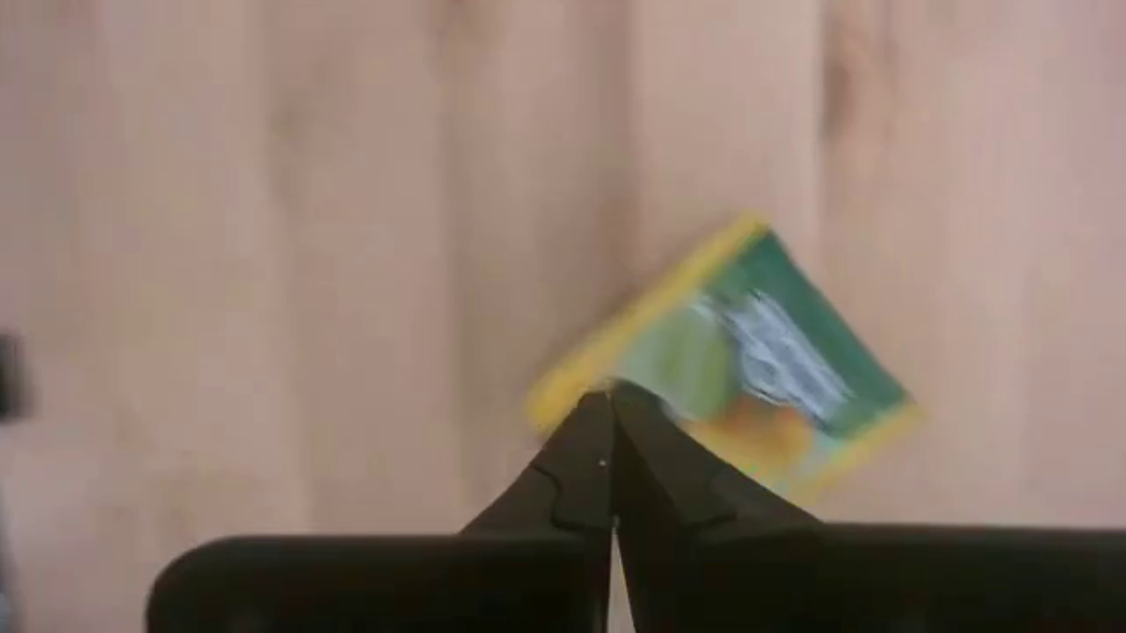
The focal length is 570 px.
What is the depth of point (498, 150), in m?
0.14
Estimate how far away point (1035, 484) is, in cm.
13.6
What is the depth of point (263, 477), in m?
0.16
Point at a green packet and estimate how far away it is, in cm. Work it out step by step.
Pixel: (732, 340)
Opposite edges: (634, 302), (792, 496)
Size in the image = √((792 - 634)² + (496 - 302)²) = 250 px
Physical size ≈ 6.2 cm
Distance from the camera = focal length · physical size / size in the image = 570 · 6.2 / 250 = 14.1 cm
